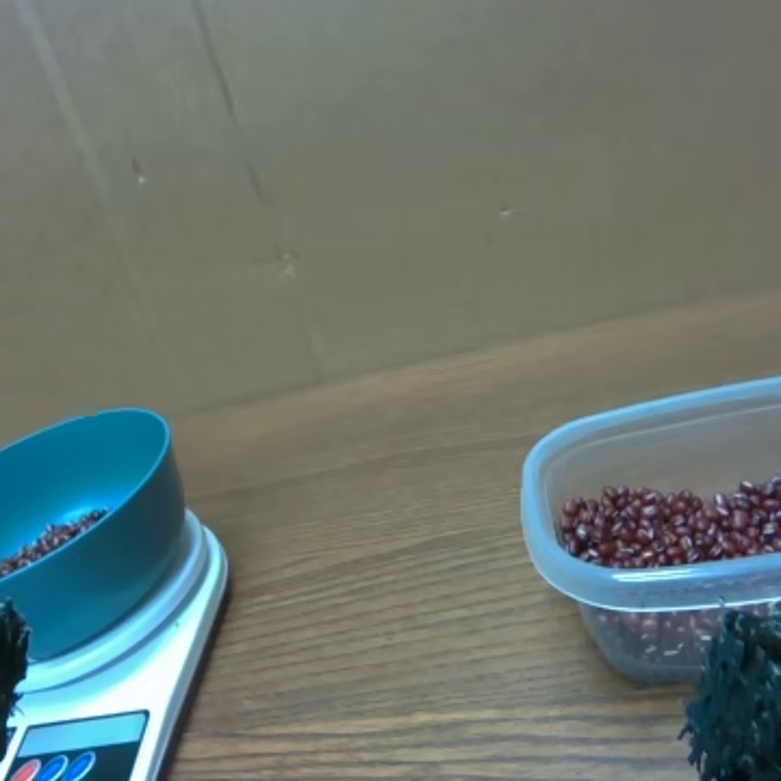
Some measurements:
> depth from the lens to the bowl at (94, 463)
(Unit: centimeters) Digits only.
46
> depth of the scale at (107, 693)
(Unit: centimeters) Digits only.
34
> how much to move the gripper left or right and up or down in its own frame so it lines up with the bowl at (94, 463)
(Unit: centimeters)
18 to the left and 16 down
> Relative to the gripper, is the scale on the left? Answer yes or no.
yes
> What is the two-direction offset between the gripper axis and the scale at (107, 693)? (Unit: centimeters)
13 to the left and 21 down
